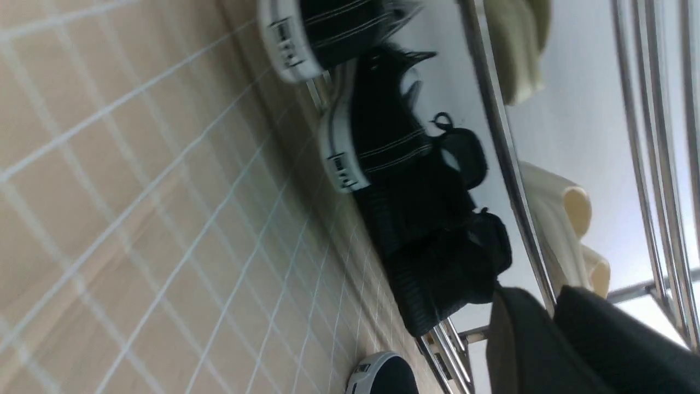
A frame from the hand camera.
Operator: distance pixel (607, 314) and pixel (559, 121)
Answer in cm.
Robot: Approx. 70.6 cm.
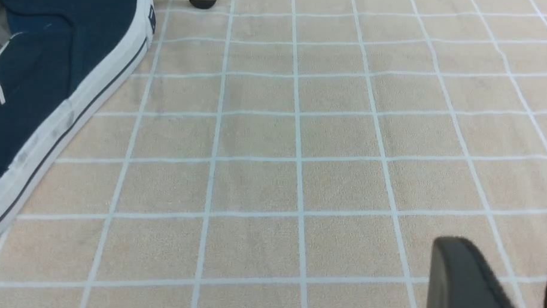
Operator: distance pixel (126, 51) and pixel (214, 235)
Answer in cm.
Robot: Approx. 16.7 cm.
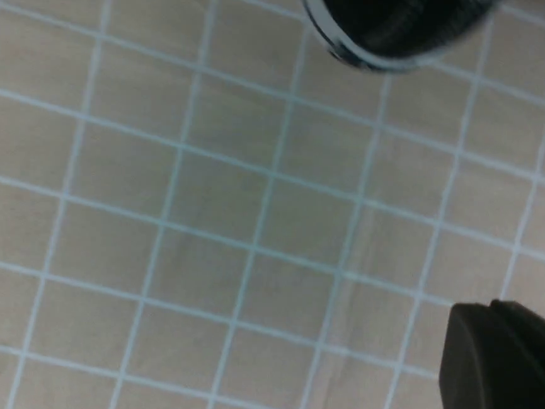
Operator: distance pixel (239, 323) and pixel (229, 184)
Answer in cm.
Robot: Approx. 7.6 cm.
